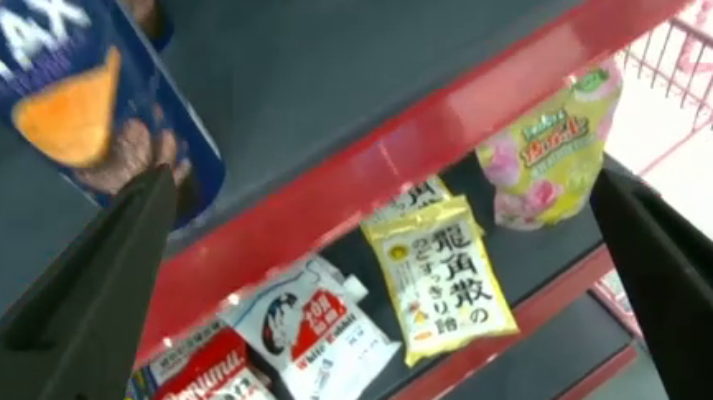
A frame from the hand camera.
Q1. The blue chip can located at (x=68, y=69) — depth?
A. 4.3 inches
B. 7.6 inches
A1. B

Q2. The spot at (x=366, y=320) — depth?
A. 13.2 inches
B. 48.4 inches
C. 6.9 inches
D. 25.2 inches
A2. D

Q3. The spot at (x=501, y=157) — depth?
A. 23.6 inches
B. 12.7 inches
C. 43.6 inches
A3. A

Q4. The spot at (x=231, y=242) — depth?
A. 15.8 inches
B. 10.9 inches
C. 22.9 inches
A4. B

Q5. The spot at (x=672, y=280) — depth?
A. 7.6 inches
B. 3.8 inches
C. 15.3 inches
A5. B

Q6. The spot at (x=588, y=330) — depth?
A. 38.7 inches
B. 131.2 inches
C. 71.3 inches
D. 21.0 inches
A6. A

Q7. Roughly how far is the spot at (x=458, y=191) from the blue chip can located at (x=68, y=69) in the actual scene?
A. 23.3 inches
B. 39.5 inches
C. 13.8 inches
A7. A

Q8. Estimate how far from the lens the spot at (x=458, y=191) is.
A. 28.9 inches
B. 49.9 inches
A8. A

